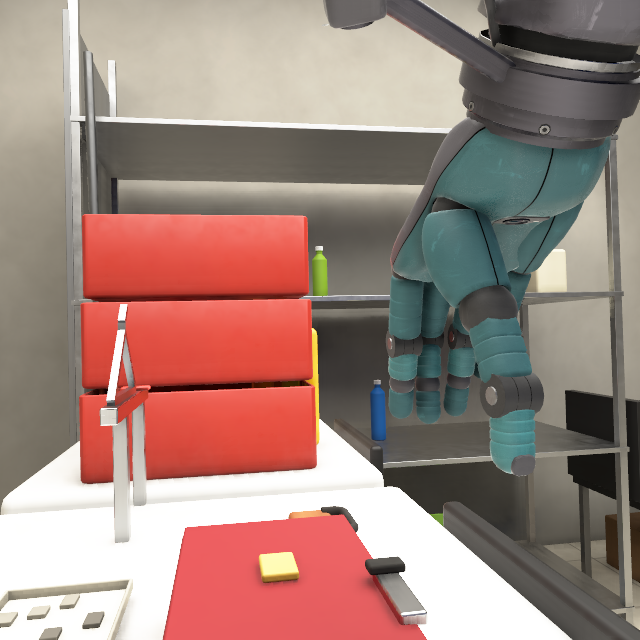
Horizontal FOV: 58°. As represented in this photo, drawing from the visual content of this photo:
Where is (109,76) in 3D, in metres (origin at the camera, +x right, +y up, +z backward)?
(-0.888, 1.027, -2.436)

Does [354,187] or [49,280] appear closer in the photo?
[49,280]

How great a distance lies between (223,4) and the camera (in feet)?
8.65

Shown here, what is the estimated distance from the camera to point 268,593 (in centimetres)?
35.4

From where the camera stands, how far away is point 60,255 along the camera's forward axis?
8.186 feet

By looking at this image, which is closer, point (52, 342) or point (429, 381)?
point (429, 381)

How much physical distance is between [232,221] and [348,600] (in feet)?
2.46

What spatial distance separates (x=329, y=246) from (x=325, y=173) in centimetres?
37.1

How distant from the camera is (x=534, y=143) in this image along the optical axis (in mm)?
208

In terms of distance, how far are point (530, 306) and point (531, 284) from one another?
0.64m

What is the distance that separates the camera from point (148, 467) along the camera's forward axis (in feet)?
3.02

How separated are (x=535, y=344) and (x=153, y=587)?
2627 millimetres

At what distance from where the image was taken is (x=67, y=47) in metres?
1.78

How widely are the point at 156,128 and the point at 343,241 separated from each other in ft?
3.56

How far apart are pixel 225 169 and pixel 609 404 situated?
176.7 cm

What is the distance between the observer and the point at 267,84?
104.84 inches

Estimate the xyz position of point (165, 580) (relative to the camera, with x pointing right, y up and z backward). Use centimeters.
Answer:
(-14.6, -24.7, -54.6)

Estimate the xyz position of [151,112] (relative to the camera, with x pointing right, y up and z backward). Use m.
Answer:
(-0.751, 0.925, -2.573)

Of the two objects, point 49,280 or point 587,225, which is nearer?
point 49,280

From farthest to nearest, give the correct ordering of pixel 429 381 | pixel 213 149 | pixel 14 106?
pixel 14 106 → pixel 213 149 → pixel 429 381

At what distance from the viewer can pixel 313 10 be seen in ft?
8.88

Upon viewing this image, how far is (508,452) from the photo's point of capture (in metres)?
0.21

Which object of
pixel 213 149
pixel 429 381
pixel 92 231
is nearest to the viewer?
pixel 429 381
